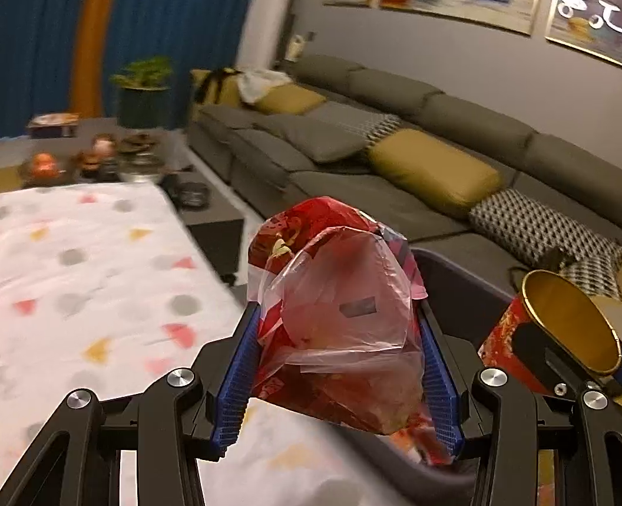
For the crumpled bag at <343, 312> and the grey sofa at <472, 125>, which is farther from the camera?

The grey sofa.

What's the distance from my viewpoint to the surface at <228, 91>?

244.0 cm.

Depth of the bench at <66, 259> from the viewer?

33.8 cm.

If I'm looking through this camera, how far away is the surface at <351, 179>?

162.5 cm.

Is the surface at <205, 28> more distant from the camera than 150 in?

No.

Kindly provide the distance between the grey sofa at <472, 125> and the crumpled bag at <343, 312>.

182.9 cm.

